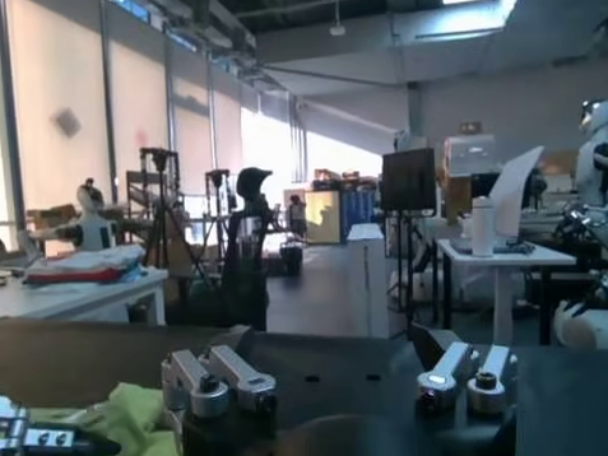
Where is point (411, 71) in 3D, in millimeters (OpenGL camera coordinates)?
(1879, 2729, -7352)

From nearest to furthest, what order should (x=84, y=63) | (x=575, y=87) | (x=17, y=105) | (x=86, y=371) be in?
(x=86, y=371) < (x=17, y=105) < (x=84, y=63) < (x=575, y=87)

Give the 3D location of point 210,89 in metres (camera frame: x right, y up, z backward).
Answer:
(-1.619, 2.406, -7.397)

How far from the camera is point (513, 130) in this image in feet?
24.329

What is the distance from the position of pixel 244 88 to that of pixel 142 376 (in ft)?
26.718

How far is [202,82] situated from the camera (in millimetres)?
7162

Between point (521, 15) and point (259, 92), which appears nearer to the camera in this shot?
point (521, 15)

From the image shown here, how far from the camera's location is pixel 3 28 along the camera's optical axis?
12.965 ft

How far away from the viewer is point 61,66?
14.977 feet

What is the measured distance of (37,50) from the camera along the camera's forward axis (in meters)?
4.290

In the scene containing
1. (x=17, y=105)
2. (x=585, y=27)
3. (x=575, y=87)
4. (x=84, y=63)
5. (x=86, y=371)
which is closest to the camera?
(x=86, y=371)

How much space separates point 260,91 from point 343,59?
77.35 inches

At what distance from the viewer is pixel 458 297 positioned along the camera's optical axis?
3676 millimetres

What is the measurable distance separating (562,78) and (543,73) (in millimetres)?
327

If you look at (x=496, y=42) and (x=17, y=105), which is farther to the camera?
(x=496, y=42)

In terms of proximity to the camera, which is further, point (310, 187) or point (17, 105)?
point (310, 187)

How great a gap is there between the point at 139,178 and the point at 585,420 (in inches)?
215.23

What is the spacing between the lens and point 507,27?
18.643ft

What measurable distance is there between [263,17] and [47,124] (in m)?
3.740

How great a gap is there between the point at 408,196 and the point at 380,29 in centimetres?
502.7

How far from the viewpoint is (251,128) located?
815.5 cm

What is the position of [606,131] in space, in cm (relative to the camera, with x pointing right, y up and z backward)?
(178.4, 56.7, -242.9)

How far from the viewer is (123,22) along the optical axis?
17.963ft
